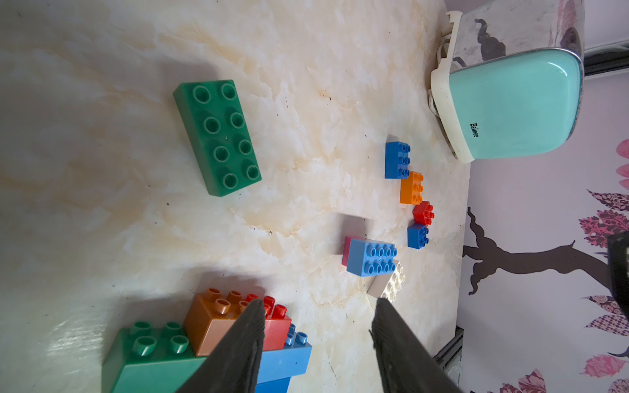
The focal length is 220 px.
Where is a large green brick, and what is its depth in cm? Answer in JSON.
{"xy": [208, 102], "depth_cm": 12.6}
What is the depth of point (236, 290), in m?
0.163
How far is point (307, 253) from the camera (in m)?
0.211
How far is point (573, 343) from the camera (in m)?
0.528
